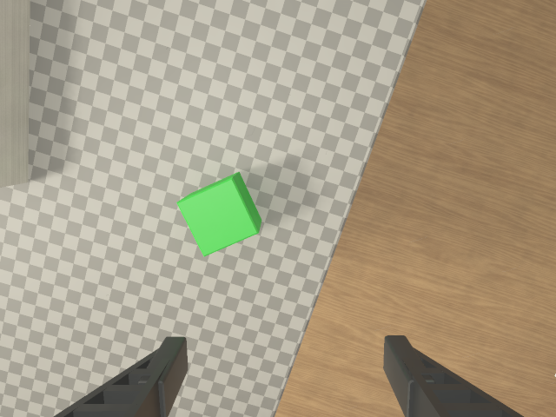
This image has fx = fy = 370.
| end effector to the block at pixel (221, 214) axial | 75 millimetres |
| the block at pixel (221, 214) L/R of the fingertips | left |
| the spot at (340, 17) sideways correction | right by 37 millimetres |
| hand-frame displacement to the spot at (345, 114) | right by 42 millimetres, up by 112 millimetres, forward by 112 millimetres |
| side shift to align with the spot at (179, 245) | left by 78 millimetres |
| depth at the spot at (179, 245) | 273 millimetres |
